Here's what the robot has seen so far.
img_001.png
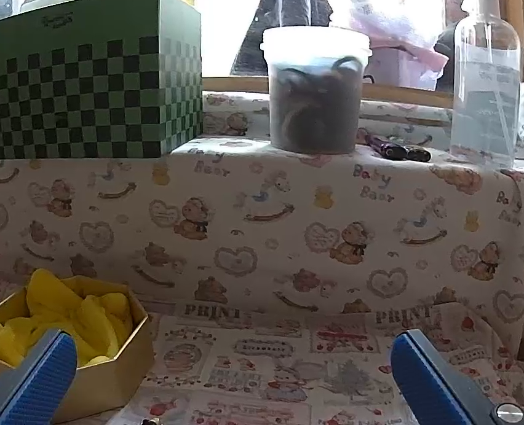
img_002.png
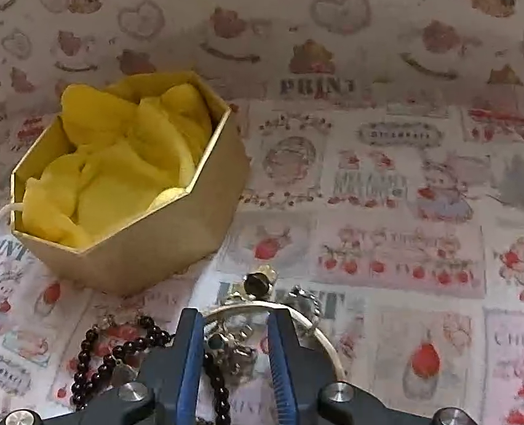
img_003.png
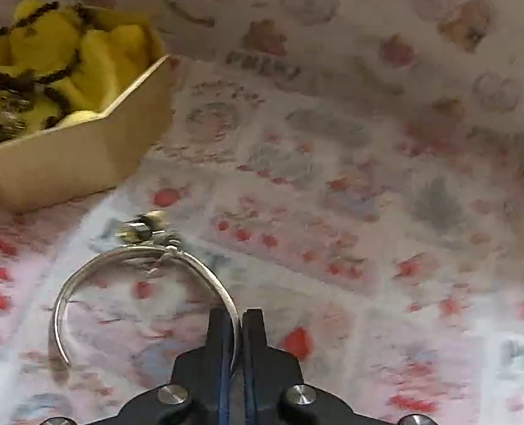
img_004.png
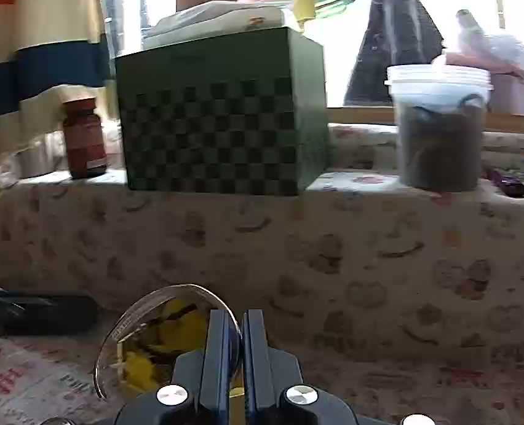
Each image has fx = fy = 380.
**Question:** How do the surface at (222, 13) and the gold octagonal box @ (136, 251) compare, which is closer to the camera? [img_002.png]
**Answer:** the gold octagonal box @ (136, 251)

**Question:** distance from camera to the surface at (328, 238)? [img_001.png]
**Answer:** approx. 12.1 in

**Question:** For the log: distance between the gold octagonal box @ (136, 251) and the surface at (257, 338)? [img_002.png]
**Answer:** approx. 2.3 in

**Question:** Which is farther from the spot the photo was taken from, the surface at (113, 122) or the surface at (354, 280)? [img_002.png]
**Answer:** the surface at (113, 122)

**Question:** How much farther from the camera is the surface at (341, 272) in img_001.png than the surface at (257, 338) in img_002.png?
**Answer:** 6.9 in

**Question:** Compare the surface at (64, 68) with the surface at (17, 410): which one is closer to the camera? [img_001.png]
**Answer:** the surface at (17, 410)

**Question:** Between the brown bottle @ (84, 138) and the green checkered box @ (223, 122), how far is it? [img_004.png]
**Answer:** approx. 9.2 in

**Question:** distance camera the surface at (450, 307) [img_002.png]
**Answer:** approx. 5.1 in

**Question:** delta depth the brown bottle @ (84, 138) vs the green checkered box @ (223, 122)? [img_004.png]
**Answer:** approx. 5.3 in

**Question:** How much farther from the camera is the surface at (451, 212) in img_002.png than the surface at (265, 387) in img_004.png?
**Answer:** 2.9 in

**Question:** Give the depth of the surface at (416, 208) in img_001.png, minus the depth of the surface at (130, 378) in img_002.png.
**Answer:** 6.2 in

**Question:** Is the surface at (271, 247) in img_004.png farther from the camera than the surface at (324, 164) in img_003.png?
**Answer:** yep

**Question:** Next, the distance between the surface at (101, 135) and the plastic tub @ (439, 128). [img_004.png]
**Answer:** approx. 15.4 in

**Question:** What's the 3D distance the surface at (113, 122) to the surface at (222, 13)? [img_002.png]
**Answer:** approx. 3.8 in

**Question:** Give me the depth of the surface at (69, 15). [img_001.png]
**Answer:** approx. 9.5 in

